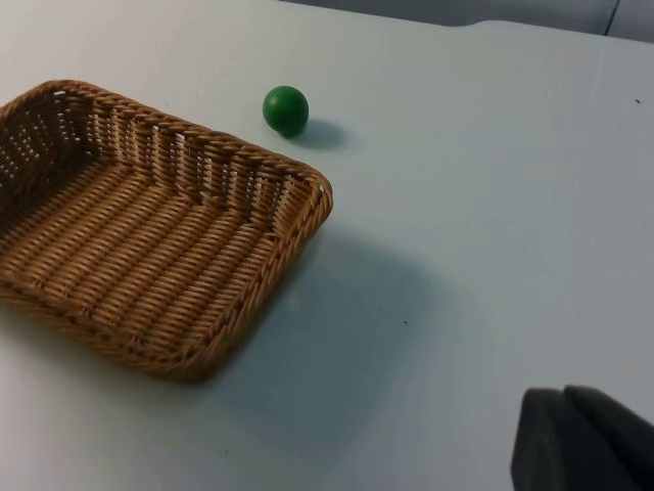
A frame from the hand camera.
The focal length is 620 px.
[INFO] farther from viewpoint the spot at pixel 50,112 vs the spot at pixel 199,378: spot at pixel 50,112
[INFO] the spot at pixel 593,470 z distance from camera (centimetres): 9.0
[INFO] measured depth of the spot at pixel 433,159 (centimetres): 57.6
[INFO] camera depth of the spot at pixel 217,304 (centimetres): 45.9
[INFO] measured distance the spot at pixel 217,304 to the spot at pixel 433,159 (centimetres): 24.9
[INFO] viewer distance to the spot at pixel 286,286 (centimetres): 47.9
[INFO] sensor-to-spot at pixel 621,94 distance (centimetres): 63.7
